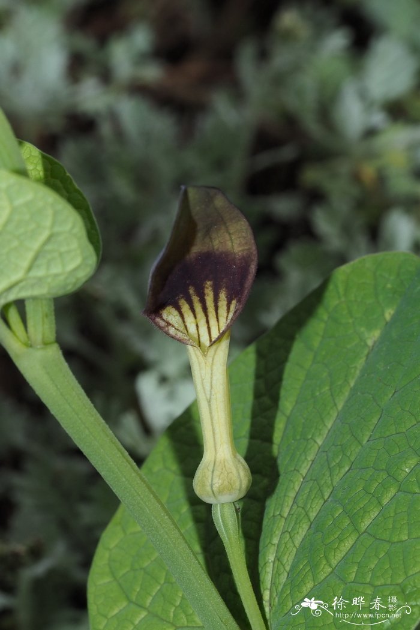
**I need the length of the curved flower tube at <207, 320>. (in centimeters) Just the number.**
4.0

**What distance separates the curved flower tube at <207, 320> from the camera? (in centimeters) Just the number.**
14.4

